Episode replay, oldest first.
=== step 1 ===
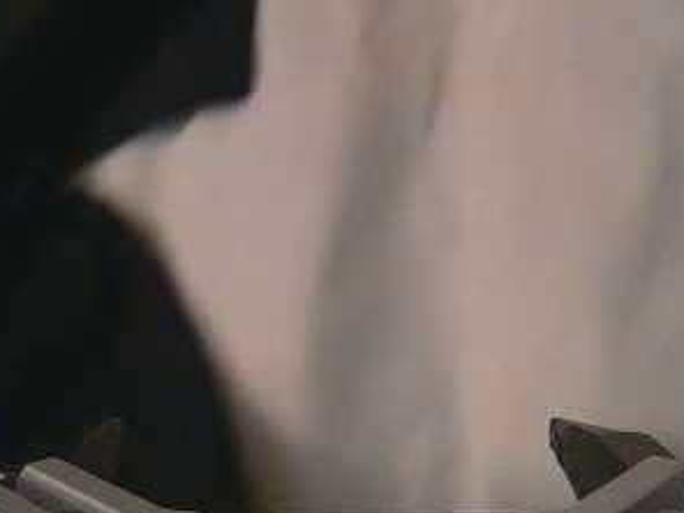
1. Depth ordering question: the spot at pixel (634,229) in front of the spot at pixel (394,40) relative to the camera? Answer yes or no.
Yes.
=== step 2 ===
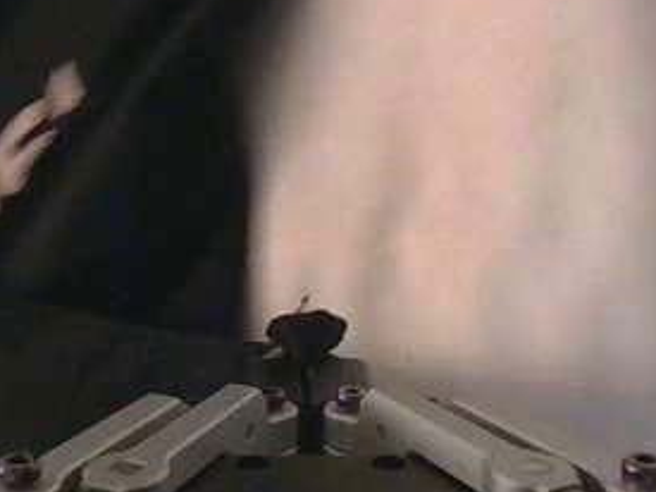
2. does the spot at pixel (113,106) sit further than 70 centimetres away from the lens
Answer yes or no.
No.
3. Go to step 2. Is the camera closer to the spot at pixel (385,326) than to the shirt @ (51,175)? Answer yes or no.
Yes.
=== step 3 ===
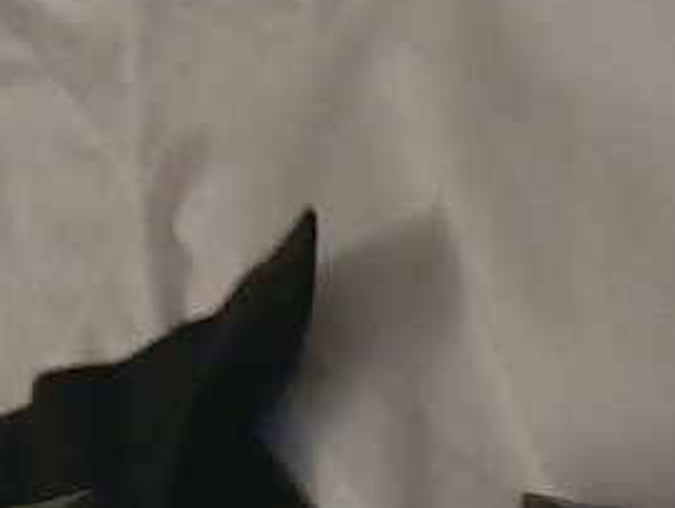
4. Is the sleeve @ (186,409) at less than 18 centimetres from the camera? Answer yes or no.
No.
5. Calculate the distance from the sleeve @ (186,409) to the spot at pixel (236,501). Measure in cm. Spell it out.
Four centimetres.
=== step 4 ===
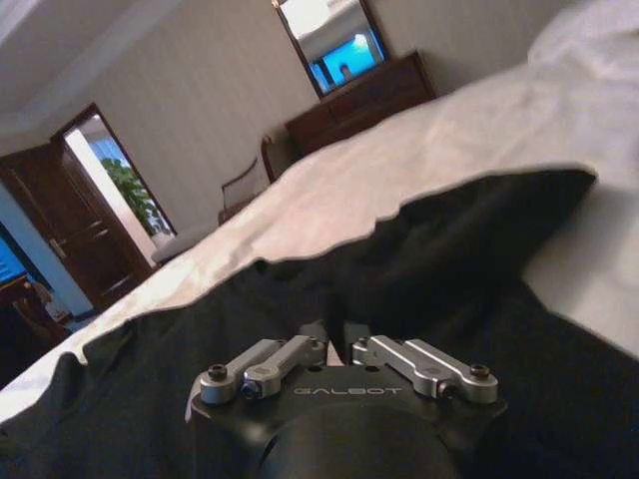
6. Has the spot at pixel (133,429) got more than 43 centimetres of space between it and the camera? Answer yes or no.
No.
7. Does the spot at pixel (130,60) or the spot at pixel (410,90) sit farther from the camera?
The spot at pixel (130,60).
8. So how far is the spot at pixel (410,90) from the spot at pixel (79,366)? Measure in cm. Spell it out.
Two hundred eighty-five centimetres.
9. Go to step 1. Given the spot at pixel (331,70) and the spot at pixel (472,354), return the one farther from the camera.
The spot at pixel (331,70).
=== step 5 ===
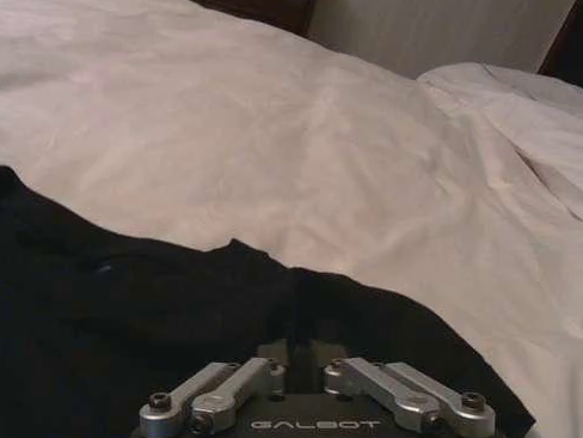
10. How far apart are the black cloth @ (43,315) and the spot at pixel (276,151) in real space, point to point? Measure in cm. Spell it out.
Thirty-four centimetres.
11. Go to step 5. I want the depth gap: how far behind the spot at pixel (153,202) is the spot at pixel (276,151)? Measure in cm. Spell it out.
Fifteen centimetres.
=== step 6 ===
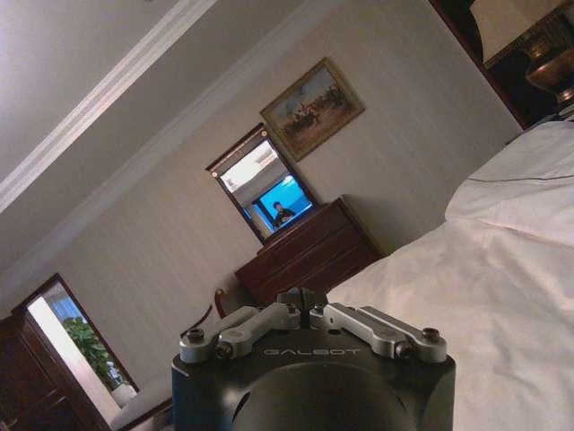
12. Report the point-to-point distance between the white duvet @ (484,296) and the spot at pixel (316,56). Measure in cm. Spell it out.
Three hundred ten centimetres.
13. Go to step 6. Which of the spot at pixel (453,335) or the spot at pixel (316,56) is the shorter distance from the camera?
The spot at pixel (453,335).
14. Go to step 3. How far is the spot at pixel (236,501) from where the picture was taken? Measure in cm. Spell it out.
Twenty-nine centimetres.
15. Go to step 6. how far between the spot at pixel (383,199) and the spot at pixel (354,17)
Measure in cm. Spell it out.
One hundred sixty-eight centimetres.
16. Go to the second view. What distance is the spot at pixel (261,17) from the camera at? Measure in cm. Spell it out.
Thirty-three centimetres.
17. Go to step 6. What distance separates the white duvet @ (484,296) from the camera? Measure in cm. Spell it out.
Sixty-five centimetres.
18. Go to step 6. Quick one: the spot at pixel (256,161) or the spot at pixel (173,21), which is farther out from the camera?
The spot at pixel (256,161).
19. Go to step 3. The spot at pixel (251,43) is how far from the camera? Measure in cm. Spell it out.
Forty-four centimetres.
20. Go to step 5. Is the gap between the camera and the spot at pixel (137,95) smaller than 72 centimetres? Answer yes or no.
Yes.
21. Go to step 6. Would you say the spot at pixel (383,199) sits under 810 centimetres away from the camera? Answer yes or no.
Yes.
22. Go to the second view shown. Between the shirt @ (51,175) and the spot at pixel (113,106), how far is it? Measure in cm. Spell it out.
Four centimetres.
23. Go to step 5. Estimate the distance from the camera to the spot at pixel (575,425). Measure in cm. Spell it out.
Twenty-six centimetres.
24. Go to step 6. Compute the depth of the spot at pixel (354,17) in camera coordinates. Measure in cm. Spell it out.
Three hundred fifteen centimetres.
